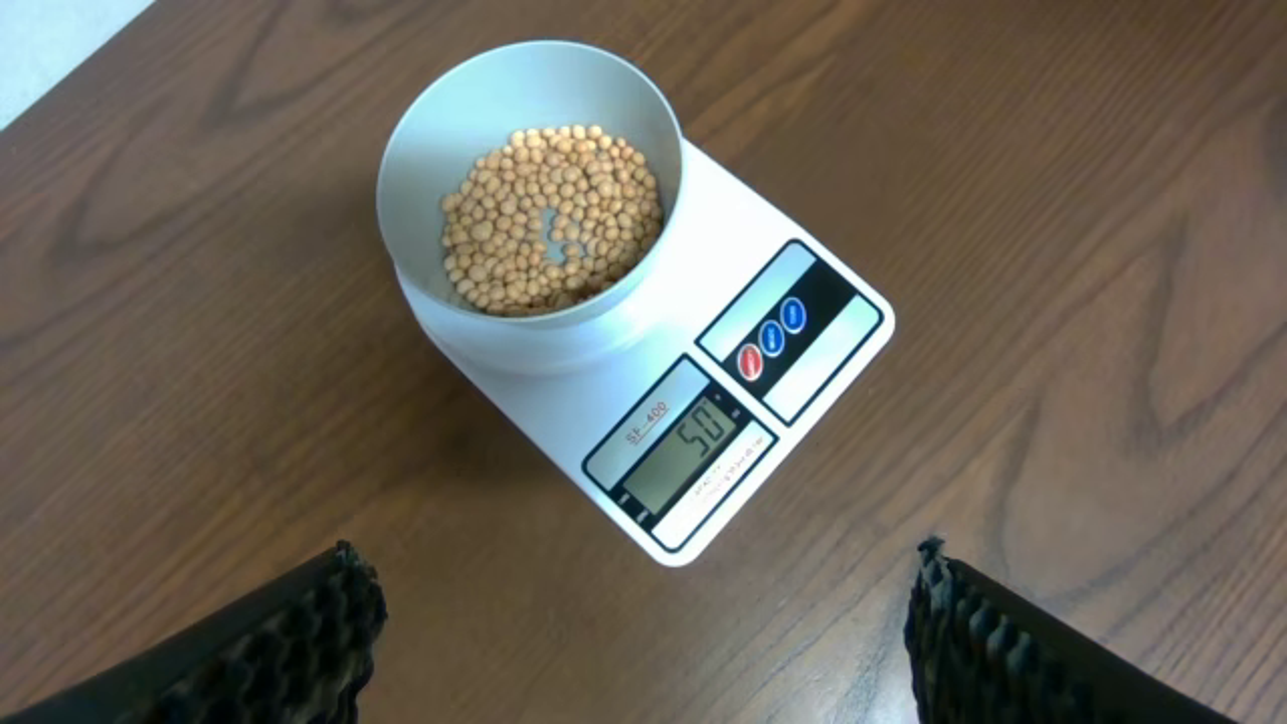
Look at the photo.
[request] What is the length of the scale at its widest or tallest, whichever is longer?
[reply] About 8.4 in
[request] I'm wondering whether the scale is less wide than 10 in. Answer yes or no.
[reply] Yes
